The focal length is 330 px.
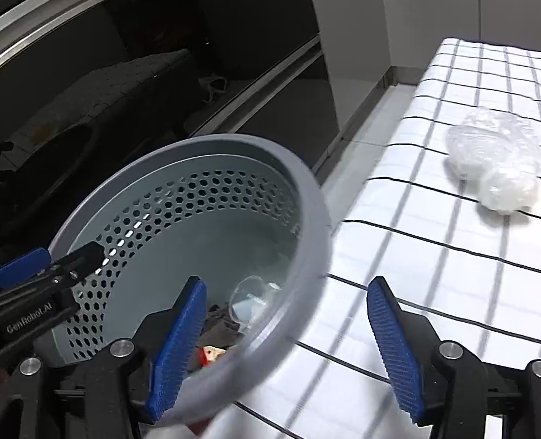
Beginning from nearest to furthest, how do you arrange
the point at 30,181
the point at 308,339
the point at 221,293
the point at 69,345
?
the point at 308,339 → the point at 69,345 → the point at 30,181 → the point at 221,293

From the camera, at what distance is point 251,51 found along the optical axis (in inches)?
20.78

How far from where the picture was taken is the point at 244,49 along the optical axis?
512mm

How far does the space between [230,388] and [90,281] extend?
231 millimetres

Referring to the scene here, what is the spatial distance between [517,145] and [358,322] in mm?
164

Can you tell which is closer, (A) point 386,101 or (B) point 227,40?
(B) point 227,40

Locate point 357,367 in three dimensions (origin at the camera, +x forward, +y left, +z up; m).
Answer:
(0.157, -0.045, -0.079)

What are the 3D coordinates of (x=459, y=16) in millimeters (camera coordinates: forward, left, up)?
(807, -625, 679)

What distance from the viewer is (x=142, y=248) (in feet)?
1.20

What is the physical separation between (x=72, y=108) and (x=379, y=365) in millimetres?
394

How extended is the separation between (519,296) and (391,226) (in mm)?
99

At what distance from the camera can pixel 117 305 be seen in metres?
0.33

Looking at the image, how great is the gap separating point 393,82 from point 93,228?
1.22m

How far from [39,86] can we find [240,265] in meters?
0.33

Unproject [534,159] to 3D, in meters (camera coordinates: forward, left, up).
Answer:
(0.169, -0.181, 0.040)

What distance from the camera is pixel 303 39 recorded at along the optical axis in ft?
2.10

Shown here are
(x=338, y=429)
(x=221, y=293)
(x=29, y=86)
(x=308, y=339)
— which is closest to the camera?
(x=338, y=429)

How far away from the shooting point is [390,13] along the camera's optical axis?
0.95 m

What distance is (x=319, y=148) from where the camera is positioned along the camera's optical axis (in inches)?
32.44

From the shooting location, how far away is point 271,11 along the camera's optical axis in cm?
53.0

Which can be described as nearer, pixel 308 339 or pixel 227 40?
pixel 308 339

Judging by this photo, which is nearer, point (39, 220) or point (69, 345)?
point (69, 345)

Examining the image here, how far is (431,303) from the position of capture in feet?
0.55
